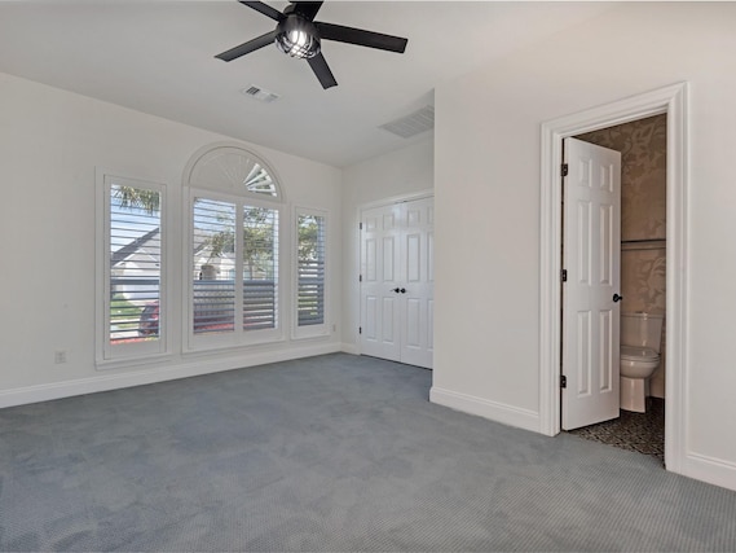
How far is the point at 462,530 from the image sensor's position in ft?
5.18

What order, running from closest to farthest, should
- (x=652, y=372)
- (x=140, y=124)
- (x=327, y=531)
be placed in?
(x=327, y=531) < (x=652, y=372) < (x=140, y=124)

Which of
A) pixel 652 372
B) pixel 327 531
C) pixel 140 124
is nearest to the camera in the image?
pixel 327 531

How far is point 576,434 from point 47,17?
14.4ft

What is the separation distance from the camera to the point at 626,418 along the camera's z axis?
2841 millimetres

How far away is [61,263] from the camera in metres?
3.58

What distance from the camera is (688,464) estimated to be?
198 centimetres

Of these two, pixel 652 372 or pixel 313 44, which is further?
pixel 652 372

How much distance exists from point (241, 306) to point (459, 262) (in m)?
2.78

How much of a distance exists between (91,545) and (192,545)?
0.38 metres

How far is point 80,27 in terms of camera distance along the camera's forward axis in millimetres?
2649

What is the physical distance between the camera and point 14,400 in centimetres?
334

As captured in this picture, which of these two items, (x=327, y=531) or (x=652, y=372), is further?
(x=652, y=372)

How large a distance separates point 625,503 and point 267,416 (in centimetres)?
231

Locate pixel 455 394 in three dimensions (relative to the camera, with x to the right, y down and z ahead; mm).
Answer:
(713, 948, 3115)

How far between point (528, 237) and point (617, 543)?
1789 mm

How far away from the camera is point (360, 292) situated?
18.1 ft

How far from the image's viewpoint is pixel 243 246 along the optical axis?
471 cm

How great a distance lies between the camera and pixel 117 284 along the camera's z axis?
3.82 m

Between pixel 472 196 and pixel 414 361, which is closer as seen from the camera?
pixel 472 196

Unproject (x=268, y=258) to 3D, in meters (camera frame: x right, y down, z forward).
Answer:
(-1.24, -0.23, 4.93)

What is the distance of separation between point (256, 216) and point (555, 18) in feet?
11.9

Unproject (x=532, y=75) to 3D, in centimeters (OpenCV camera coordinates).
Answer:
(115, -139, 267)
